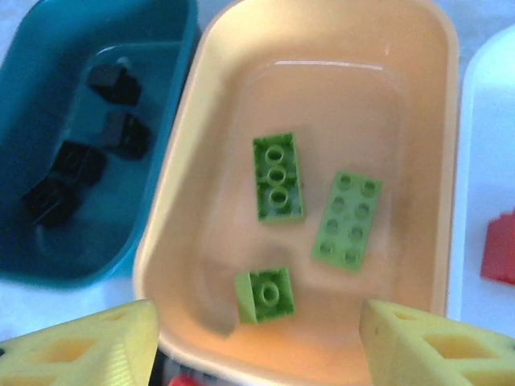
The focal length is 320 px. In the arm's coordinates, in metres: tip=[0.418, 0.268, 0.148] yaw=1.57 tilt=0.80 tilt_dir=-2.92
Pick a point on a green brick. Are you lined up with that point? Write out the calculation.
Green brick: at (348, 219)
Where the gripper would land if it went straight down: (300, 307)
Gap right in the image ≈ 0.036 m
Gap up in the image ≈ 0.055 m
Image right, in the arm's axes = (cos(yaw), sin(yaw)) = (cos(1.57), sin(1.57)) = (0.001, 1.000)
Image up, in the arm's axes = (-sin(yaw), cos(yaw)) = (-1.000, 0.001)
Move = gap right * image right + gap up * image up = 0.036 * (0.001, 1.000) + 0.055 * (-1.000, 0.001) = (-0.055, 0.036) m
Target = tip + move = (0.418, 0.268) + (-0.055, 0.036) = (0.363, 0.304) m
Length of the move = sqrt((-0.055)^2 + 0.036^2) = 0.066 m
Lined up (within 0.02 m)? 0.066 >= 0.02, so no
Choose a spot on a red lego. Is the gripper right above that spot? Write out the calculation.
Red lego: at (497, 267)
Where the gripper would land if it went straight down: (300, 307)
Gap right in the image ≈ 0.118 m
Gap up in the image ≈ 0.022 m
Image right, in the arm's axes = (cos(yaw), sin(yaw)) = (cos(1.57), sin(1.57)) = (0.001, 1.000)
Image up, in the arm's axes = (-sin(yaw), cos(yaw)) = (-1.000, 0.001)
Move = gap right * image right + gap up * image up = 0.118 * (0.001, 1.000) + 0.022 * (-1.000, 0.001) = (-0.022, 0.118) m
Target = tip + move = (0.418, 0.268) + (-0.022, 0.118) = (0.396, 0.386) m
Length of the move = sqrt((-0.022)^2 + 0.118^2) = 0.120 m
Lined up (within 0.02 m)? 0.120 >= 0.02, so no
